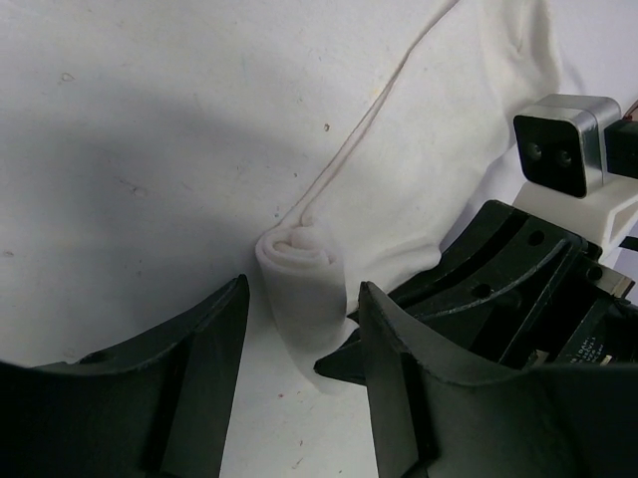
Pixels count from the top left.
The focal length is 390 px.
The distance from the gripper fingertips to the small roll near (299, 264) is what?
about 0.4 inches
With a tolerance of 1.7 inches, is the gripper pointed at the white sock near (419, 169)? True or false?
false
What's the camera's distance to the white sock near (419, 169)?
about 7.8 inches
